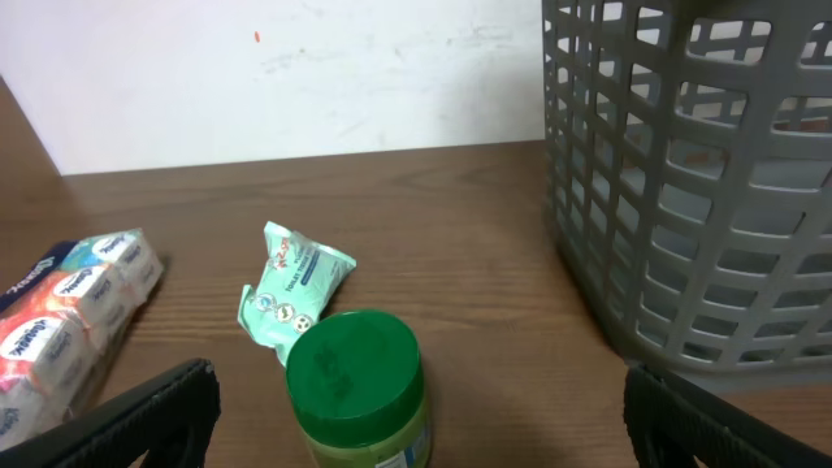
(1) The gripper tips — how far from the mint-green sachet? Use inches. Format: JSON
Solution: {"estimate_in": 10.2}
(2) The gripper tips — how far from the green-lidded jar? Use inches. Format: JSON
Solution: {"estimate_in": 4.6}
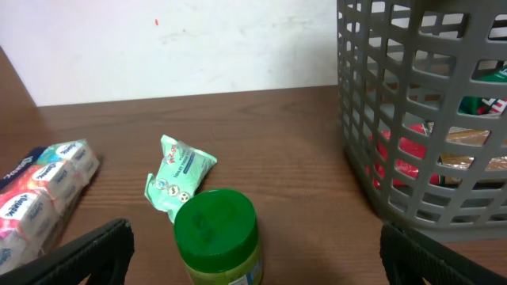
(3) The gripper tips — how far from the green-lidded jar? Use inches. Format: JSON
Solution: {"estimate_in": 4.5}
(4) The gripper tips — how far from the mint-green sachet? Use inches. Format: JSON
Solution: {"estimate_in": 10.1}
